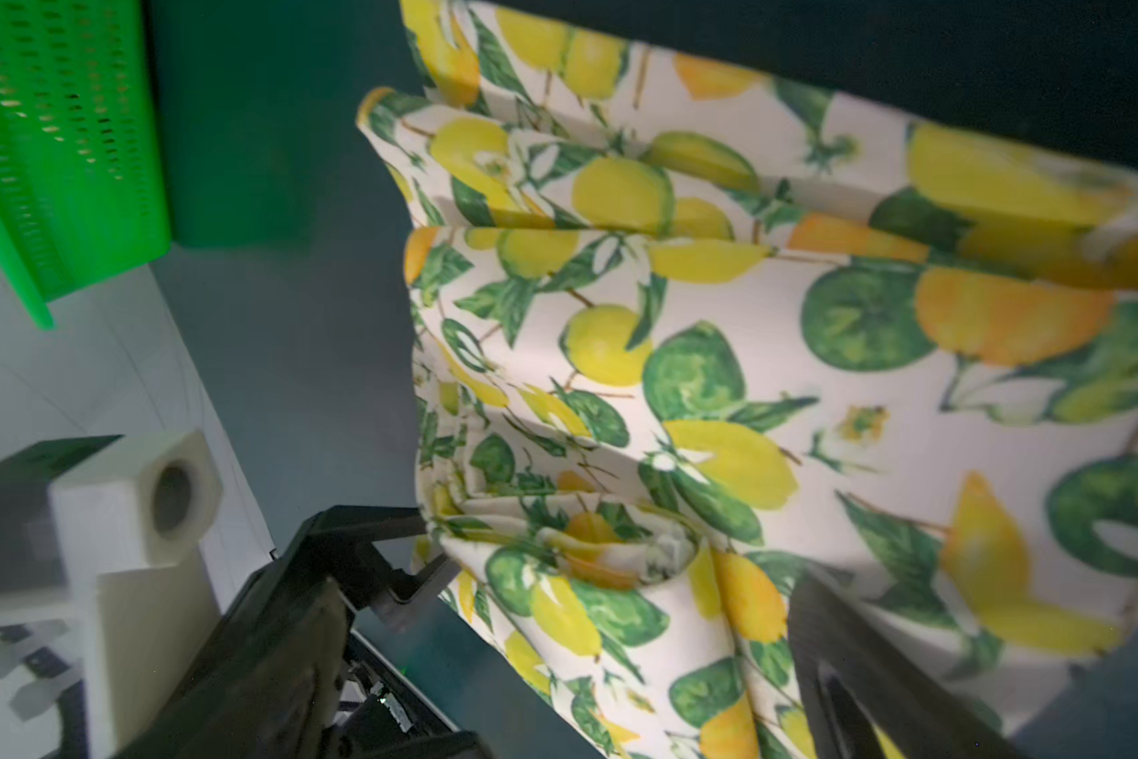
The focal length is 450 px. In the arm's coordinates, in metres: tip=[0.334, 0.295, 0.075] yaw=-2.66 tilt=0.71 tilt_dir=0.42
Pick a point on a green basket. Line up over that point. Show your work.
Green basket: at (25, 70)
Going straight down, the gripper lands at: (627, 524)
Error right in the picture ≈ -0.334 m
Error up in the picture ≈ 0.112 m
Picture right, in the arm's axes = (cos(yaw), sin(yaw)) = (cos(-2.66), sin(-2.66)) = (-0.886, -0.463)
Picture up, in the arm's axes = (-sin(yaw), cos(yaw)) = (0.463, -0.886)
Move = error right × picture right + error up × picture up = -0.334 × (-0.886, -0.463) + 0.112 × (0.463, -0.886) = (0.348, 0.055) m
Goal = tip + move = (0.334, 0.295) + (0.348, 0.055) = (0.682, 0.350) m
Length of the move = √(0.348² + 0.055²) = 0.352 m
Lined up already (within 0.02 m)? 0.352 ≥ 0.02, so no
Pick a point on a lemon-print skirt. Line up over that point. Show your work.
Lemon-print skirt: at (802, 330)
Going straight down, the gripper lands at: (627, 524)
Error right in the picture ≈ 0.028 m
Error up in the picture ≈ 0.056 m
Picture right, in the arm's axes = (cos(yaw), sin(yaw)) = (cos(-2.66), sin(-2.66)) = (-0.886, -0.463)
Picture up, in the arm's axes = (-sin(yaw), cos(yaw)) = (0.463, -0.886)
Move = error right × picture right + error up × picture up = 0.028 × (-0.886, -0.463) + 0.056 × (0.463, -0.886) = (0.001, -0.063) m
Goal = tip + move = (0.334, 0.295) + (0.001, -0.063) = (0.335, 0.232) m
Length of the move = √(0.001² + (-0.063)²) = 0.063 m
Lined up already (within 0.02 m)? 0.063 ≥ 0.02, so no
